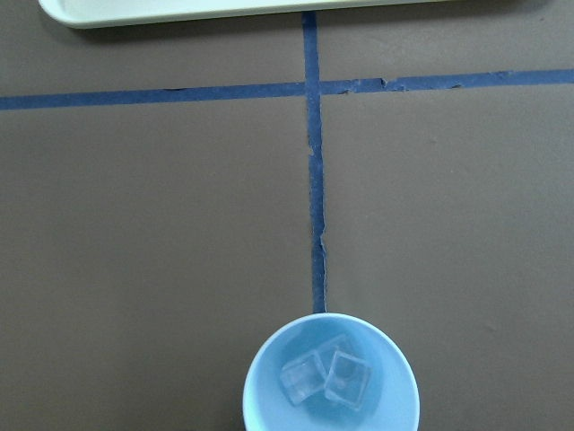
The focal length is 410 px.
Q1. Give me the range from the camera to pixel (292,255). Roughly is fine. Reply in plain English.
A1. It's about 0.27 metres away.

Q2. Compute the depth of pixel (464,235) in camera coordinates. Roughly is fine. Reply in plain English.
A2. The depth is 0.27 metres.

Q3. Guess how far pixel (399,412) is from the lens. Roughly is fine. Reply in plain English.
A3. Estimated at 0.20 metres.

